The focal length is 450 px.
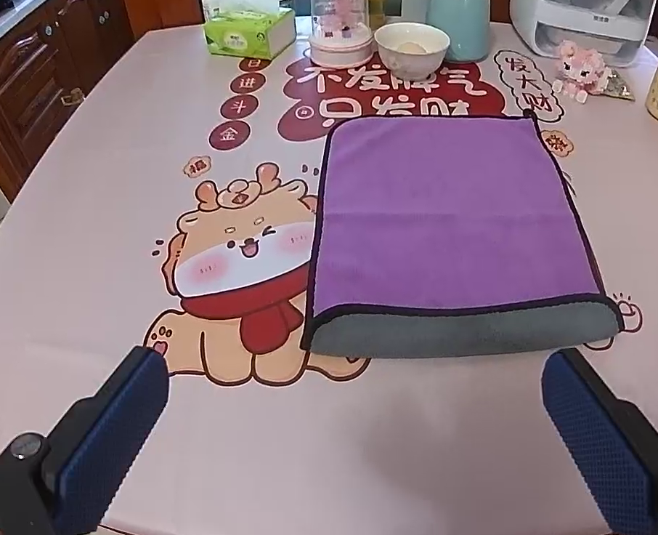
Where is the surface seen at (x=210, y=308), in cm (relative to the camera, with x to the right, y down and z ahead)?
(-11.2, 4.0, 41.1)

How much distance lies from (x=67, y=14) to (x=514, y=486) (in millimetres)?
2051

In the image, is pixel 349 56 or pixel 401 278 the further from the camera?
pixel 349 56

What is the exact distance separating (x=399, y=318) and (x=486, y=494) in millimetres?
165

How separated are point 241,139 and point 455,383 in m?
0.400

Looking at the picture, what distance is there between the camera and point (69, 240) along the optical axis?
47.1 centimetres

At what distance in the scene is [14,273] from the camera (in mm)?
445

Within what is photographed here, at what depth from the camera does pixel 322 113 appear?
584 mm

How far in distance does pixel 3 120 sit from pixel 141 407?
4.985 feet

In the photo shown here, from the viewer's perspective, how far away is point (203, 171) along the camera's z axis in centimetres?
52.7

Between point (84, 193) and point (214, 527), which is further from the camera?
point (84, 193)

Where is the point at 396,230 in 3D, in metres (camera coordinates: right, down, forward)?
(0.068, -0.037, 0.450)

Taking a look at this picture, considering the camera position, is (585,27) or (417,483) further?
(585,27)

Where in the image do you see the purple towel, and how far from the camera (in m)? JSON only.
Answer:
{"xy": [452, 213], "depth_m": 0.460}

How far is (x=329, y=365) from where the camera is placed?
0.372 m

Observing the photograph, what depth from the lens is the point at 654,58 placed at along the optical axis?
70.2 cm

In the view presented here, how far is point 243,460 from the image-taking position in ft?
1.073

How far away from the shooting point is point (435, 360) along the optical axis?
36.9 centimetres
